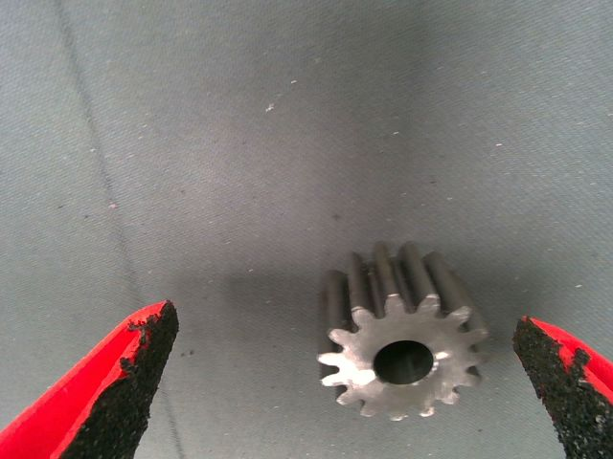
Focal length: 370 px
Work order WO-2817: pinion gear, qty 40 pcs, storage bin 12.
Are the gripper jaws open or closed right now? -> Open.
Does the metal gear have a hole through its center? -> Yes, it does.
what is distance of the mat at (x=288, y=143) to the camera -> 0.090 m
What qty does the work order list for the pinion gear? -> The work order lists 40 pcs.
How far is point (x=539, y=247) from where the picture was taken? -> 0.102 m
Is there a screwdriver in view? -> No, none in view.
